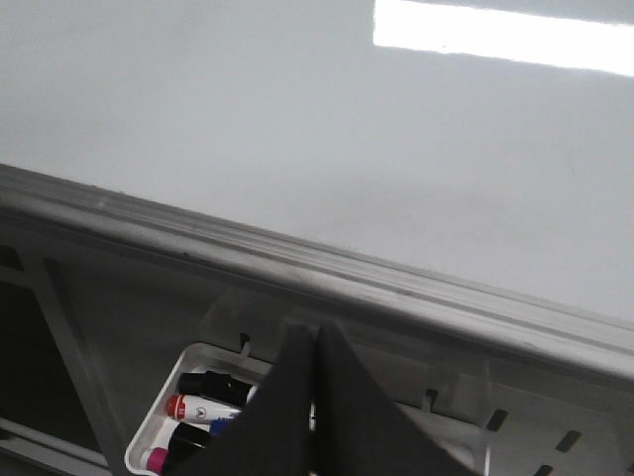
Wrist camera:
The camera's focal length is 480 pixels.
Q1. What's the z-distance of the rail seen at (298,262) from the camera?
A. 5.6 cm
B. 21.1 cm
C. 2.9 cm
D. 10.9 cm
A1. B.

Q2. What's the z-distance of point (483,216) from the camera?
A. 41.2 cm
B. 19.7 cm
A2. B.

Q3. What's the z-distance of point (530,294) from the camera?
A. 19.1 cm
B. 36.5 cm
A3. A.

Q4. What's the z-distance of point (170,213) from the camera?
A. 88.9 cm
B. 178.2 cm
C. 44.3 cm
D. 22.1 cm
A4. D.

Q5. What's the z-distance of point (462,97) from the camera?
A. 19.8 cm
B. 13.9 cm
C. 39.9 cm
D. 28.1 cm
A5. A.

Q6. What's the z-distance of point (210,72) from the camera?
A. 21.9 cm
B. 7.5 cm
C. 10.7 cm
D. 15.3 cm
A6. A.

